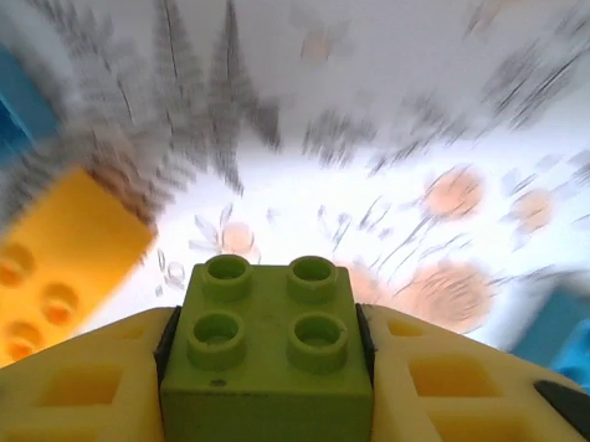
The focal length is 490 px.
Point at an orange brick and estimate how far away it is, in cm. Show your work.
Pixel: (46, 273)
Endpoints: (1, 237), (90, 316)
Span in the image = √((90 − 1)² + (316 − 237)²) = 119 px
Physical span ≈ 3.1 cm
Distance from the camera = focal length × physical span ÷ span in the image = 490 × 3.1 ÷ 119 = 12.8 cm
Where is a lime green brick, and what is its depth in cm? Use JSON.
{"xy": [270, 379], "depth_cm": 7.0}
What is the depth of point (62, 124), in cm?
15.6
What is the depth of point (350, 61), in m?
0.15
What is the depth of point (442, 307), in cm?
16.8
